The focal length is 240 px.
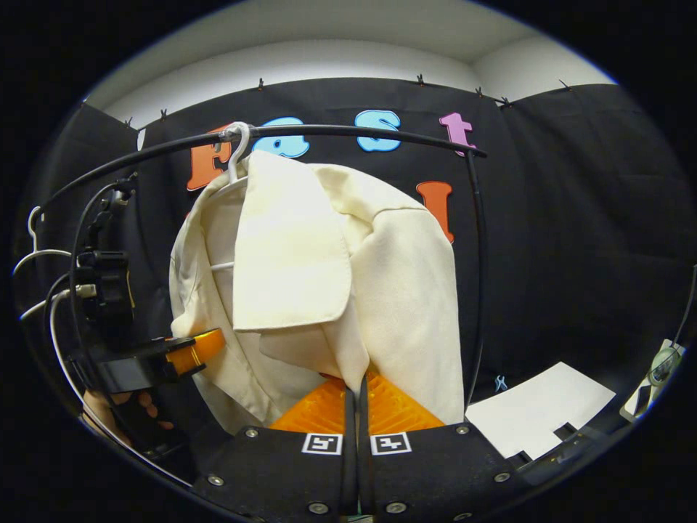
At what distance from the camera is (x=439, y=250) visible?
16.3cm

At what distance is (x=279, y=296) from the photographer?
0.110 meters

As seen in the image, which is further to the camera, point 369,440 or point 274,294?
point 274,294

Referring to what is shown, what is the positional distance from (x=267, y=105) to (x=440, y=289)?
1145mm

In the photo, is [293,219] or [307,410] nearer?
[307,410]

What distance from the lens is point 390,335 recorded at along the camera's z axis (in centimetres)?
13.5

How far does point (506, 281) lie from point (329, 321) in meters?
1.237

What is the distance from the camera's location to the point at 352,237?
158 mm

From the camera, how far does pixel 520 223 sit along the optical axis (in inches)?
38.22

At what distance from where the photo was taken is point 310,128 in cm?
25.1

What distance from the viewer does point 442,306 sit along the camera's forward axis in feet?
0.501

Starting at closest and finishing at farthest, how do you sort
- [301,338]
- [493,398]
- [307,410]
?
[307,410], [301,338], [493,398]

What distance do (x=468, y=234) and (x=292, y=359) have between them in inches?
40.65

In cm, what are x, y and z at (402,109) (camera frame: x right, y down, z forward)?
(24.9, -81.5, 83.9)

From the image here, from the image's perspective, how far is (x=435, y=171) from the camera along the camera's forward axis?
88.3 centimetres

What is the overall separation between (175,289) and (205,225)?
11.9cm

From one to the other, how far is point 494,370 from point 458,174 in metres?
1.325

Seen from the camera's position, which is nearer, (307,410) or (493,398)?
(307,410)

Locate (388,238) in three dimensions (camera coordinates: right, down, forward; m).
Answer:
(0.025, -0.017, 0.147)

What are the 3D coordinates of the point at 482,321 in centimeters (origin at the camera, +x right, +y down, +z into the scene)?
(28.8, 14.5, 42.2)

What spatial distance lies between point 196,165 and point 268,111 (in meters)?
0.425

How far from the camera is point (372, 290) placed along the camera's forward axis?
0.469 feet

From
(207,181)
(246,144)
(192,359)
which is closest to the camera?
(192,359)
